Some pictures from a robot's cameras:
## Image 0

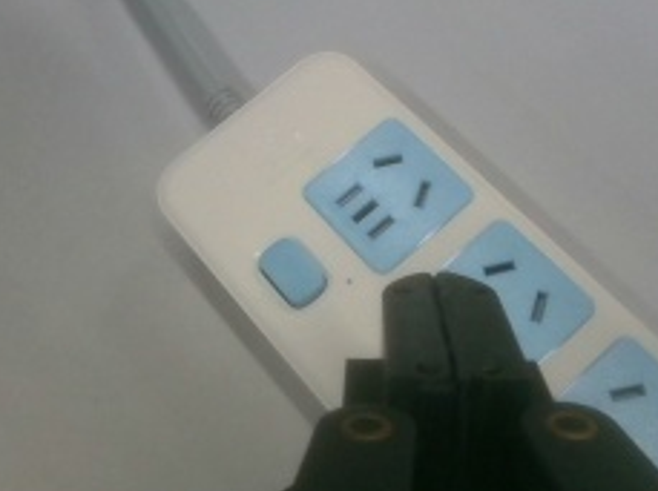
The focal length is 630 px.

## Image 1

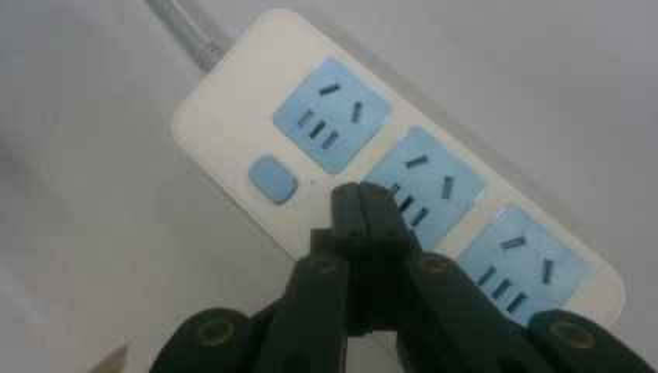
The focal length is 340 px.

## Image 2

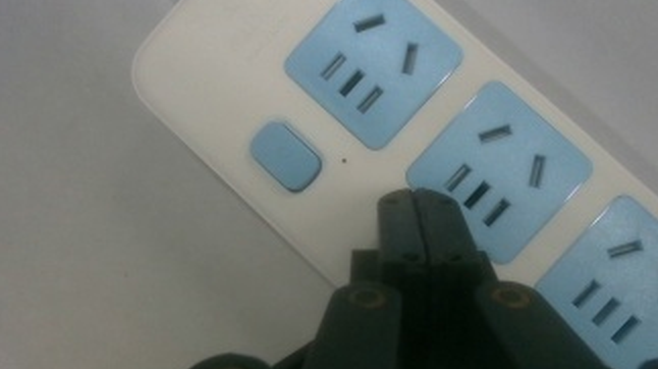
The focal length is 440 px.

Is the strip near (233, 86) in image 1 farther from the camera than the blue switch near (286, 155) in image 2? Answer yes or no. Yes.
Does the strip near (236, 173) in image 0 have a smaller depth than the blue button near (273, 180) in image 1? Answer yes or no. No.
